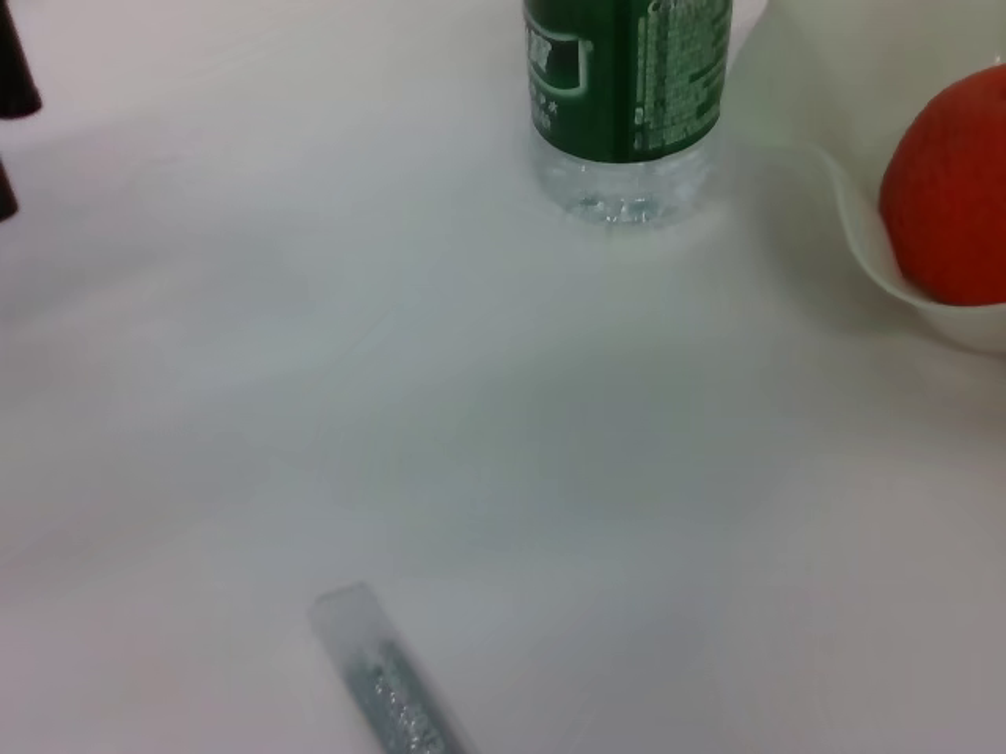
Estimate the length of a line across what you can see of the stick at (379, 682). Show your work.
True span ~ 1.5 cm
Edges: (353, 698), (414, 662)
Apparent span = sqrt((414 - 353)**2 + (698 - 662)**2) = 71 px
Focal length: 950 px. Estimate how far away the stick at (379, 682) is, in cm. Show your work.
Depth = focal length * true span / apparent span = 950 * 1.5 / 71 = 20.1 cm
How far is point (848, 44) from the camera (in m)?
0.308
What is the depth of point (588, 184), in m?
0.291
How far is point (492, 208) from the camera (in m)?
0.315
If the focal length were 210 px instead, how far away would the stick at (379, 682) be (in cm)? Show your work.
Depth = focal length * true span / apparent span = 210 * 1.5 / 71 = 4.4 cm
